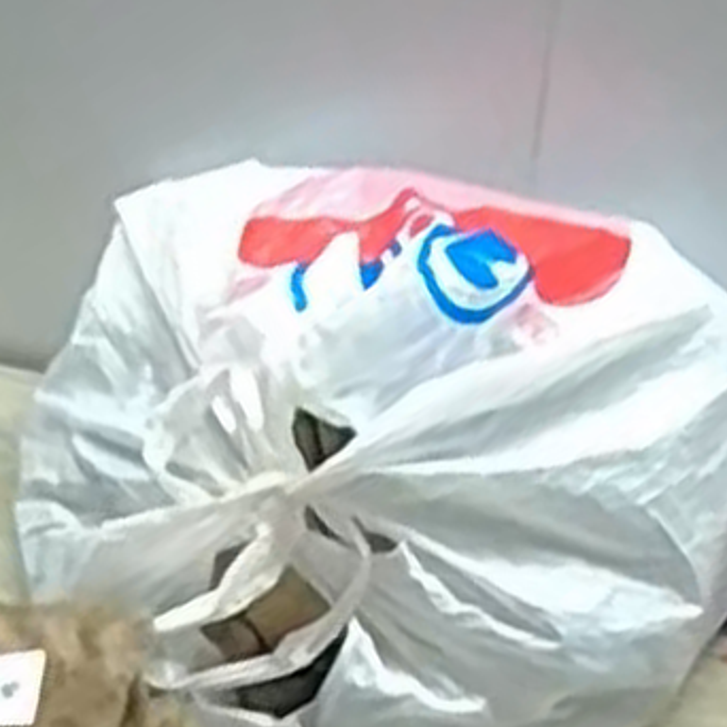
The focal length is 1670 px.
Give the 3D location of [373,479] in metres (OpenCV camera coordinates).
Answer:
(0.004, 0.042, 0.604)

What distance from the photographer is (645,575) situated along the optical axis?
61.8 centimetres

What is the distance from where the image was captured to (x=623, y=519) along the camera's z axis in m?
0.612

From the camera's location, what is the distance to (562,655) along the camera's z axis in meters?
0.594

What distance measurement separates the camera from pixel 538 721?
2.015ft

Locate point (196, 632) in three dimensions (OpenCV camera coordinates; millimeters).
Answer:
(-63, 101, 624)

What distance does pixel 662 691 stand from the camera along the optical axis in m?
0.632

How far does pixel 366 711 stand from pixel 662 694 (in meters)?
0.120

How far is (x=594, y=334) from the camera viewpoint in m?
0.639

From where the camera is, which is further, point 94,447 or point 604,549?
point 94,447

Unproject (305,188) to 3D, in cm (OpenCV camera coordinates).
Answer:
(-2.5, -7.4, 71.4)

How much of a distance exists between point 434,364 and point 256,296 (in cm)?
8.6

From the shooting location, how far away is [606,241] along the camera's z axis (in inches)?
26.35

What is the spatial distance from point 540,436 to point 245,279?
13.6cm

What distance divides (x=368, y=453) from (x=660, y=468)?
0.360 ft

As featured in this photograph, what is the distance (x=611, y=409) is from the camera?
638 mm

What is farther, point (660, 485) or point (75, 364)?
point (75, 364)

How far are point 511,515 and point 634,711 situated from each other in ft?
0.313

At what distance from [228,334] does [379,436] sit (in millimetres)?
66

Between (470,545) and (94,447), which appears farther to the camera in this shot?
(94,447)

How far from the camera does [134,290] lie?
74.1 cm
